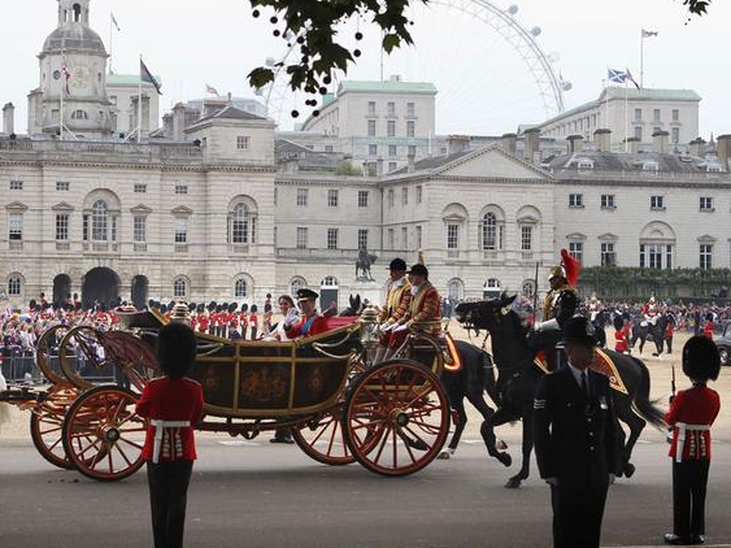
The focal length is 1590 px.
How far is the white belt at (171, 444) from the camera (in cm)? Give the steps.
Opposite edges: (159, 419), (159, 462)
True size ≈ 30.1 cm
Apparent size = 462 − 419 = 43 px
Distance = focal length × true size / apparent size = 1590 × 30.1 / 43 = 1113.0 cm
